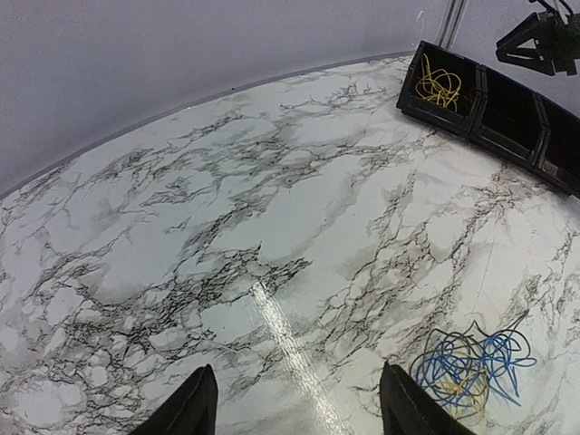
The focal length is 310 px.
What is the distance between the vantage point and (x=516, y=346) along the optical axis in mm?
264

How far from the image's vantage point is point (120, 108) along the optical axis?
0.409m

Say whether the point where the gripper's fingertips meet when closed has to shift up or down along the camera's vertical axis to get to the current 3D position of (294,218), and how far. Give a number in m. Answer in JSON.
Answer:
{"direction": "up", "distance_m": 0.059}

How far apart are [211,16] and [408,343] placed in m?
0.494

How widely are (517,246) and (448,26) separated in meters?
0.574

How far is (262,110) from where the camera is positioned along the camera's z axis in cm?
44.6

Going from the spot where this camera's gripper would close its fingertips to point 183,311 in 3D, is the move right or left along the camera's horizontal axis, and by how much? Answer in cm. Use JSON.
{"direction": "left", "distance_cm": 11.3}

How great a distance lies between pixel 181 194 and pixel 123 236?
0.290 feet

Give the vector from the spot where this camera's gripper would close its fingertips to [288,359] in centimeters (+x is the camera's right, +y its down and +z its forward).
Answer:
(-0.8, 7.2, 17.0)

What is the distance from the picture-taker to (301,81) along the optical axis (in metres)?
0.494

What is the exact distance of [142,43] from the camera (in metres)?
0.349

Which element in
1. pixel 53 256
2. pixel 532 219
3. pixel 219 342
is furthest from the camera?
pixel 532 219

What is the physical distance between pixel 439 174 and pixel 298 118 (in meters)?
0.219

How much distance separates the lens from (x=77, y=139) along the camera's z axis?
0.400 meters

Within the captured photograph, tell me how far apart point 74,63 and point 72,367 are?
15.31 inches

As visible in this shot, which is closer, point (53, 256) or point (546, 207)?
point (53, 256)

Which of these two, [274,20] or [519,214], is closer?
[519,214]

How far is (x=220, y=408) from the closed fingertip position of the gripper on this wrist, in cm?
19.5

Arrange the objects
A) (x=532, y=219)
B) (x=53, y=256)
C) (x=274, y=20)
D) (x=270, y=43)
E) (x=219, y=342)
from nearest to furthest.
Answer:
(x=219, y=342) < (x=53, y=256) < (x=532, y=219) < (x=274, y=20) < (x=270, y=43)

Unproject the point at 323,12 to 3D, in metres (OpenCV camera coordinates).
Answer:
(0.049, -0.371, 0.448)

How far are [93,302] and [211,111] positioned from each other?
32.3cm

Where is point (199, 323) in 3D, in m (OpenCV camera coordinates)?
(-0.094, 0.097, 0.278)

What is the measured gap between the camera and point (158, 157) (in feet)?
1.283

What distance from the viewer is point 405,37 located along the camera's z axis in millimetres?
576

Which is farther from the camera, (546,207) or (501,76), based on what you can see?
(501,76)

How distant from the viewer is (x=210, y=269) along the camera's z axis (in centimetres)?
30.8

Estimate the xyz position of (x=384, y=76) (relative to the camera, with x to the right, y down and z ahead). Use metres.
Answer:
(0.168, -0.278, 0.517)
